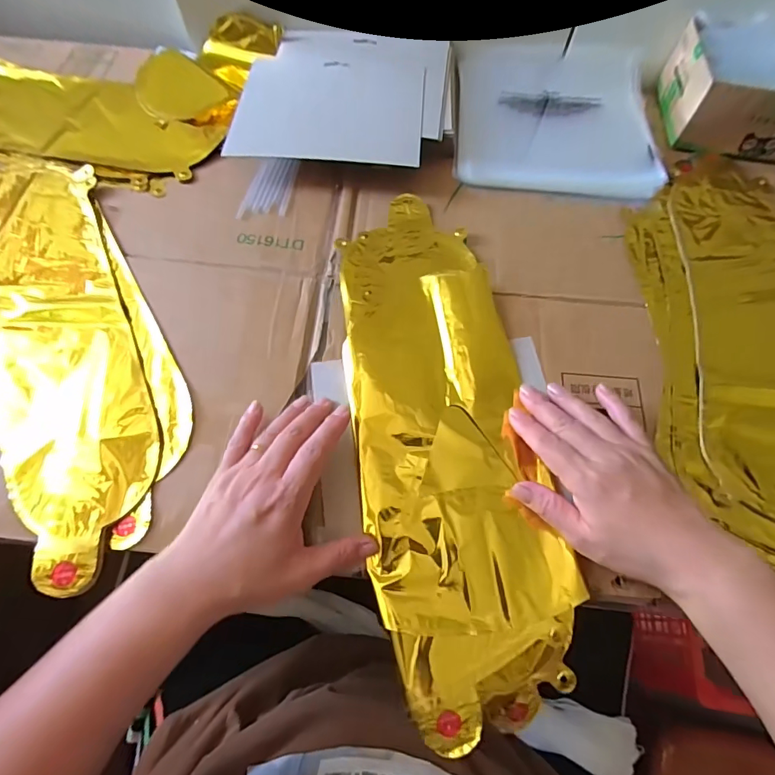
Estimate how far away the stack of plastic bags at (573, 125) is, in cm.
49.9
